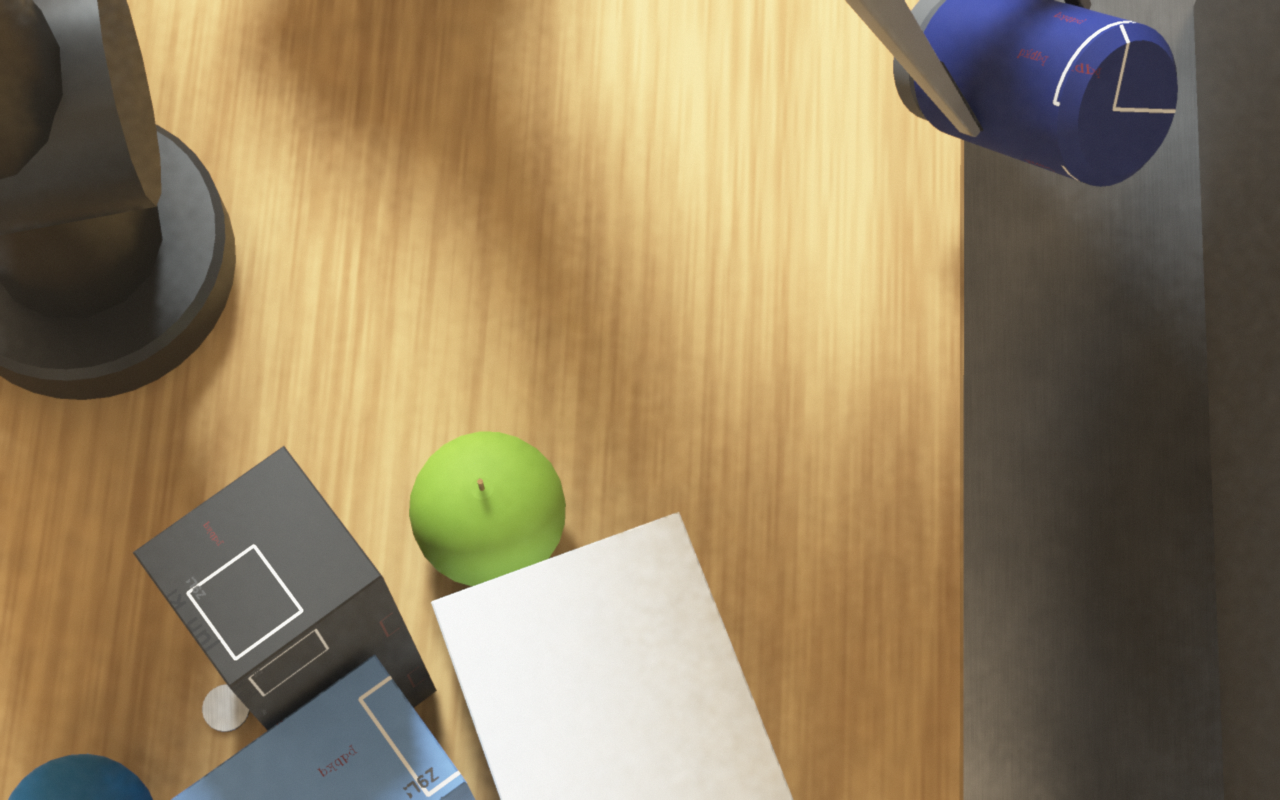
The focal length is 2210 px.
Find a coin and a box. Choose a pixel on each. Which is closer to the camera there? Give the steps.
Coin: at (224, 710), depth ≈ 99.6 cm
Box: at (280, 592), depth ≈ 80.8 cm
Depths: 80.8 < 99.6
Closer: box
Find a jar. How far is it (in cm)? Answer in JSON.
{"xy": [1051, 84], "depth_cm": 92.4}
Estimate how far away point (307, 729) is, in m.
0.85
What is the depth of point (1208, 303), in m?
1.92
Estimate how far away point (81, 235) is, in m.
0.95
